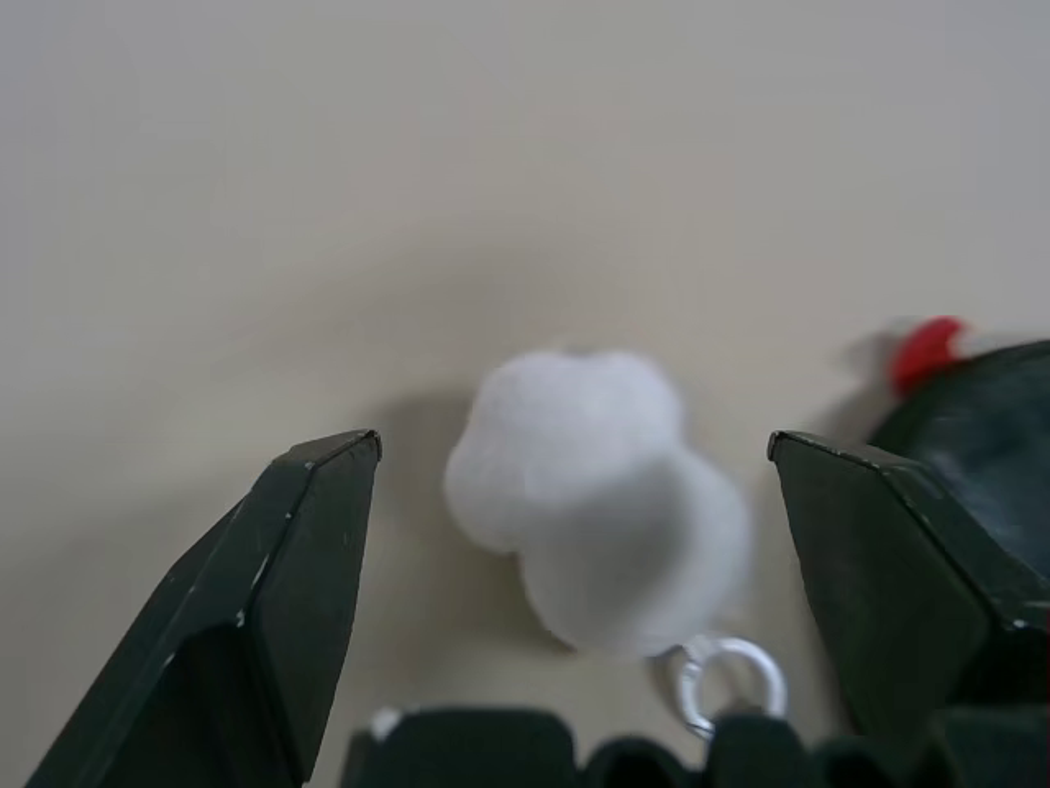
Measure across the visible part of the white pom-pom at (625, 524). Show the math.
Actual size ~ 6.1 cm
Opposite edges: (493, 372), (709, 620)
Size in pixels = sqrt((709 - 493)**2 + (620 - 372)**2) = 329 px
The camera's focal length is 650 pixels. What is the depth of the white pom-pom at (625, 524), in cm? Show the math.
Depth = focal length * actual size / size in pixels = 650 * 6.1 / 329 = 12.1 cm
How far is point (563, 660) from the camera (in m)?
0.126
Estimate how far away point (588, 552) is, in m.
0.117
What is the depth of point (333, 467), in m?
0.083
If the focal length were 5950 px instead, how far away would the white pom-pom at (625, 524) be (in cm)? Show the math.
Depth = focal length * actual size / size in pixels = 5950 * 6.1 / 329 = 110.3 cm
